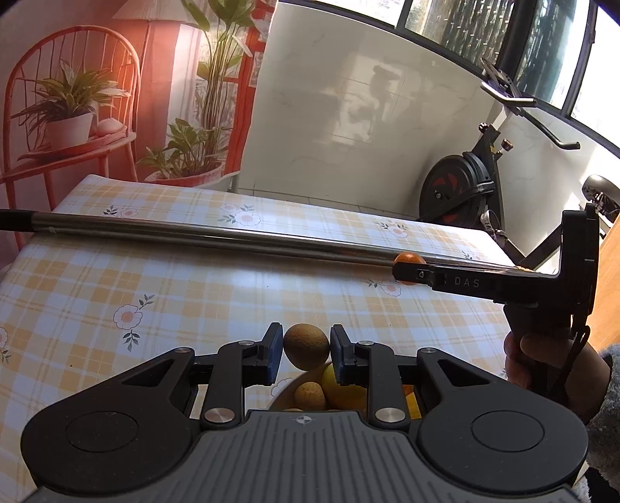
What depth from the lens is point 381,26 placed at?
40.80 inches

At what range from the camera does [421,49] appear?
42.13 inches

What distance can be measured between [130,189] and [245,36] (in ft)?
2.53

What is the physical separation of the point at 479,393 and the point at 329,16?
1446mm

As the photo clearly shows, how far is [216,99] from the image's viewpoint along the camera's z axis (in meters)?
0.87

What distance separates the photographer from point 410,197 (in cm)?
165.4

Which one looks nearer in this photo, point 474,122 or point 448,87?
point 448,87

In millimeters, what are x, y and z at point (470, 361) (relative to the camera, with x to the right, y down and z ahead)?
(211, 127, 312)

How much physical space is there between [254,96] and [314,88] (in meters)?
0.35

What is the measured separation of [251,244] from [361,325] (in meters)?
0.17

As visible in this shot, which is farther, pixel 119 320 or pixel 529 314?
pixel 119 320

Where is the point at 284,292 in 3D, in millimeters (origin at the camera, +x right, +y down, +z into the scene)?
(-24, 35, 333)

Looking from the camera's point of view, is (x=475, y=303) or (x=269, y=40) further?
(x=269, y=40)

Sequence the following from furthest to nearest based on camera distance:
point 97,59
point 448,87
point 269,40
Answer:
point 448,87 > point 269,40 > point 97,59

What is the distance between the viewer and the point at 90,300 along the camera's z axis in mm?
245

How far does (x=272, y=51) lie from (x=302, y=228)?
1076 mm

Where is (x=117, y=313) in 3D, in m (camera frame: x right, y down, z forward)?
(-0.191, 0.052, 0.247)

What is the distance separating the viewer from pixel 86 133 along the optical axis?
1.841ft

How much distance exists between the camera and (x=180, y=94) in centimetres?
75.4

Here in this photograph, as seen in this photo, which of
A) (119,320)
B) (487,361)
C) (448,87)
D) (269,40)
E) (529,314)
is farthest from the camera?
(448,87)

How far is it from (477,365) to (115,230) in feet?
1.63

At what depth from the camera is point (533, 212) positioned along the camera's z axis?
1.04 meters

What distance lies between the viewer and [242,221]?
16.54 inches
